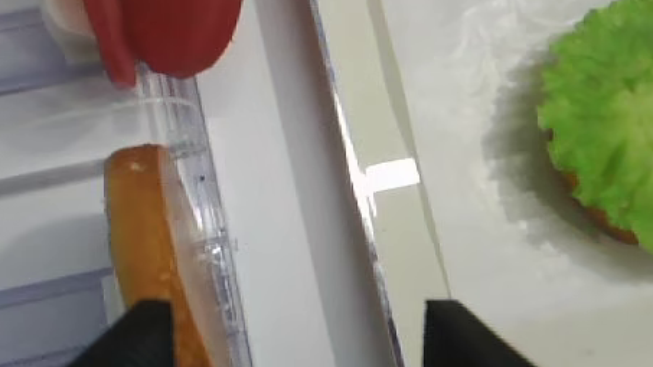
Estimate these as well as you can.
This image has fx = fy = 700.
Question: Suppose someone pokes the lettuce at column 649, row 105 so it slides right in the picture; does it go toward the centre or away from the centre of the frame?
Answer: away from the centre

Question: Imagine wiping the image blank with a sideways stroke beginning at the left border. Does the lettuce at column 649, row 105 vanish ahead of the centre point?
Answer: no

